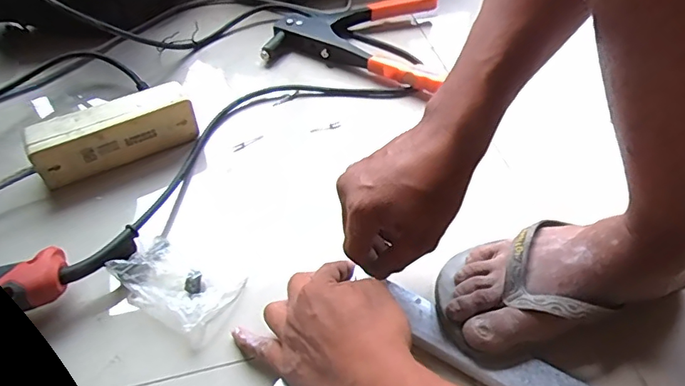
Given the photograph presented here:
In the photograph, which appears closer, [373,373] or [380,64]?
[373,373]

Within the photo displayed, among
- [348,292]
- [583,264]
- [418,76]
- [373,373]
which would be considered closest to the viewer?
[373,373]

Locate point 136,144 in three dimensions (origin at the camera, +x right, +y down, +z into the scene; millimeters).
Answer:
(-215, -51, 509)

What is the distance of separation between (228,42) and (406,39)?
0.26m

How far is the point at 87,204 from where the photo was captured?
1.623ft

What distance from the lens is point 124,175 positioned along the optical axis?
0.52 meters

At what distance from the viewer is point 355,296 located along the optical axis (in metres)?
0.33

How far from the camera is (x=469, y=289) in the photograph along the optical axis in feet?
1.31

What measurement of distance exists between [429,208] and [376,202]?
39 mm

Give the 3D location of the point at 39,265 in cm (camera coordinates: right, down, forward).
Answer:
(-24.4, 5.8, 39.3)

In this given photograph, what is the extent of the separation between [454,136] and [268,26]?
44.6 cm

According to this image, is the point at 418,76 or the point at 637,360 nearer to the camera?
the point at 637,360

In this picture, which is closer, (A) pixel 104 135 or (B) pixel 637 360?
(B) pixel 637 360

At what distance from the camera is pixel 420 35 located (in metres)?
0.72

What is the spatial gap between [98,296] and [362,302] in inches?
9.64

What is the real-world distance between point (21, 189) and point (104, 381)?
221 mm

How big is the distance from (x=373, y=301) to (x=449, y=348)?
98mm

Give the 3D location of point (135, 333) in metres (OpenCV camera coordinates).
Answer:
(-0.171, 0.116, 0.403)

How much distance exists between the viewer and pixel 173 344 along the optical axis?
0.40 m

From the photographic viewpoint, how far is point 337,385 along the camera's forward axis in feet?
0.98

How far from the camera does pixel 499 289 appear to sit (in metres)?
0.39

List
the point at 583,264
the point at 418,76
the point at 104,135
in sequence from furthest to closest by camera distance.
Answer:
the point at 418,76 > the point at 104,135 > the point at 583,264

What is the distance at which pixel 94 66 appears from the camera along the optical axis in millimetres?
609
